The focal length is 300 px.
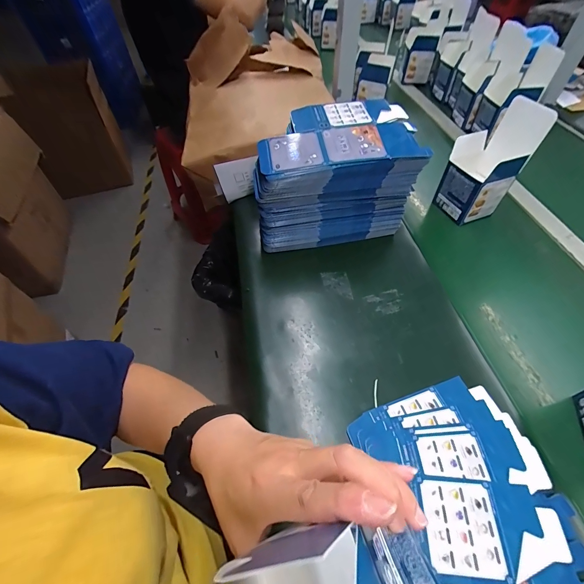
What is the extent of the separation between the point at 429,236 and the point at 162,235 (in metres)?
1.373

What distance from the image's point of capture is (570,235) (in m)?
0.535

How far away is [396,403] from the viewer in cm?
37.6

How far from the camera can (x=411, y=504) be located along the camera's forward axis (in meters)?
0.168

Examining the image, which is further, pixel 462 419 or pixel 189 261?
pixel 189 261

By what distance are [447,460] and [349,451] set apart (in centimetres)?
23.4

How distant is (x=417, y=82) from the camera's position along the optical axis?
2.962 feet

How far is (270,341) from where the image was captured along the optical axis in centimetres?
43.6

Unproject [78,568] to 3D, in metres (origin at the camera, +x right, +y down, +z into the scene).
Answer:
(-0.123, 0.160, 0.175)

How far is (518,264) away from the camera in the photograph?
579mm

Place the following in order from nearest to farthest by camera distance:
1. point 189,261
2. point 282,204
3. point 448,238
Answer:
point 282,204 → point 448,238 → point 189,261

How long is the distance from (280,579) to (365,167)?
438 millimetres

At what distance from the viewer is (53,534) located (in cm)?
17.5

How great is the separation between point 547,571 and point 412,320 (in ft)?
0.905

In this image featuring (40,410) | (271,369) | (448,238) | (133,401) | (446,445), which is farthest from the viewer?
(448,238)

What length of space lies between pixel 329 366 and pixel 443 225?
404 millimetres

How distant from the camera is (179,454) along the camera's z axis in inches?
9.28

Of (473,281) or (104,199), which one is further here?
(104,199)

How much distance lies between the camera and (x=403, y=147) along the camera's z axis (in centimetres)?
42.8

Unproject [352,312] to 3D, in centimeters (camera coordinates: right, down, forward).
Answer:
(9.1, 3.1, 45.8)

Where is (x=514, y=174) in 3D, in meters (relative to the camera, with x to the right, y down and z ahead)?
(0.369, -0.195, 0.505)

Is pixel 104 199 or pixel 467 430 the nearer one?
pixel 467 430

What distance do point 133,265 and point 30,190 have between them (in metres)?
0.523
